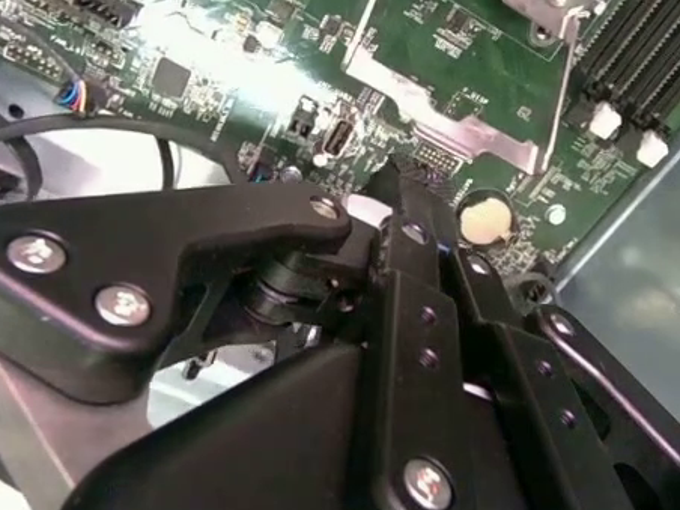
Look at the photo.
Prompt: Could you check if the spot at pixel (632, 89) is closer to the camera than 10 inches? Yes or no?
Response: Yes

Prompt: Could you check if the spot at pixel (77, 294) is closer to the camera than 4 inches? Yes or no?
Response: Yes

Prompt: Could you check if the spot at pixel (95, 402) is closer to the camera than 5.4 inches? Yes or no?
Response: Yes

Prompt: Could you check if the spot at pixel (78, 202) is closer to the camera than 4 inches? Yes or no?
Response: Yes

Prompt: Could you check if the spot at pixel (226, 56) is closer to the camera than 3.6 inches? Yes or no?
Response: No

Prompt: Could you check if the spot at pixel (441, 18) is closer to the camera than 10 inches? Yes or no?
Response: Yes

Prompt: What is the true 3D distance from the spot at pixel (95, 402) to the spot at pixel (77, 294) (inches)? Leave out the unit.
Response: 0.5

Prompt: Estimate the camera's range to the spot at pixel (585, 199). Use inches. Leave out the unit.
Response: 8.7

